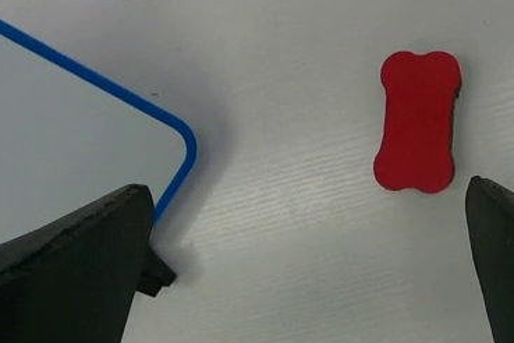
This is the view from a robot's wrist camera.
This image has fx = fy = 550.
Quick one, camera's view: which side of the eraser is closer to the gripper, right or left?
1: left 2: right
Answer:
1: left
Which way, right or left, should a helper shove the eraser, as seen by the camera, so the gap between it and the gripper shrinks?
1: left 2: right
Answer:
1: left
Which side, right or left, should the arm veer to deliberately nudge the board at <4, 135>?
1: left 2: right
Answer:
1: left
